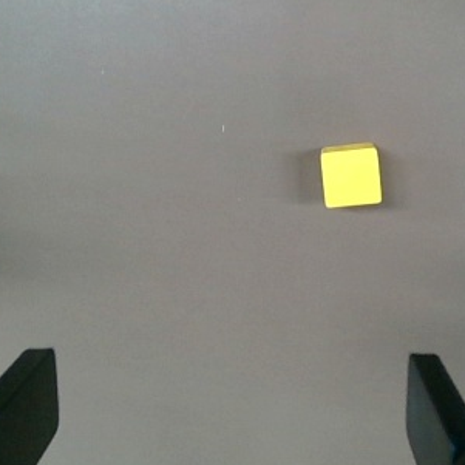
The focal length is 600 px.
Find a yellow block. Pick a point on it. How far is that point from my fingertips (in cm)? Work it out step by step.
Where the fingertips would meet: pixel (237, 368), depth ~ 16.4 cm
Yellow block: pixel (351, 167), depth ~ 52.3 cm
Ahead = object depth - fingertip depth = 52.3 - 16.4 = 35.9 cm
Right of the fingertips ~ 7.6 cm
Down from the fingertips ~ -4.5 cm
Distance = sqrt(ahead**2 + right**2 + down**2) = sqrt(35.9**2 + 7.6**2 + (-4.5)**2) = 37.0 cm
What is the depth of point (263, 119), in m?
0.581
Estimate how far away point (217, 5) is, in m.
0.574
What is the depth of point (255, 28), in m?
0.573
